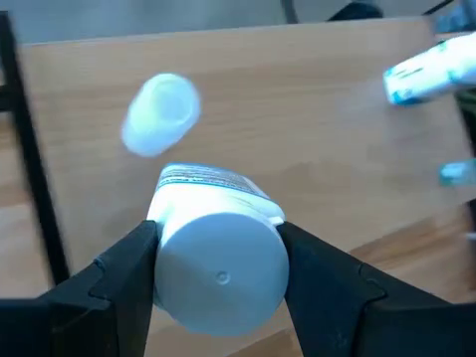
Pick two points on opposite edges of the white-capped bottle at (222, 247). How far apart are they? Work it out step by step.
Real span: about 3.6 cm
Opposite edges: (156, 253), (283, 243)
Span in the image = sqrt((283 - 156)^2 + (253 - 243)^2) = 127 px
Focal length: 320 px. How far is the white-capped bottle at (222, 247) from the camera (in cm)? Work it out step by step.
Distance from the camera = focal length * real span / span in the image = 320 * 3.6 / 127 = 9.1 cm
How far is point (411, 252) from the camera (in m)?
0.489
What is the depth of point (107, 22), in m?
1.232
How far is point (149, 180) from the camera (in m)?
0.218
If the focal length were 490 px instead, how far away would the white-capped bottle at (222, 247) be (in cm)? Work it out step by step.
Distance from the camera = focal length * real span / span in the image = 490 * 3.6 / 127 = 13.9 cm
